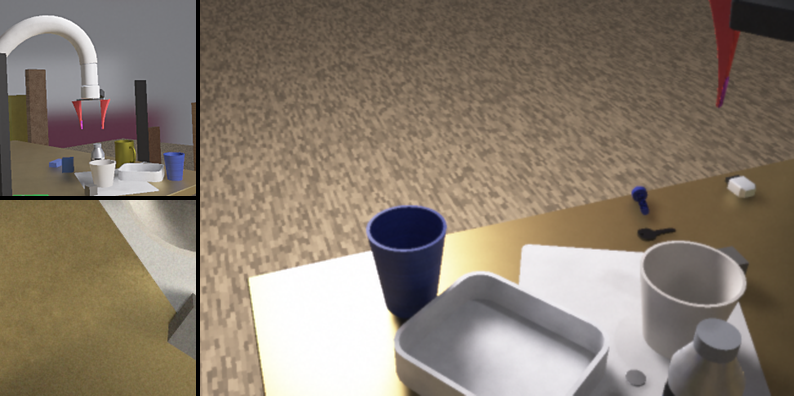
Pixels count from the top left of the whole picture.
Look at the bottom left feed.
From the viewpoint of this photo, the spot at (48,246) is 12.6in away.
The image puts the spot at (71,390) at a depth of 14.0in.
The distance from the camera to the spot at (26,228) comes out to 12.6in.
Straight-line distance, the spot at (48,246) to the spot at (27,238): 0.6in.
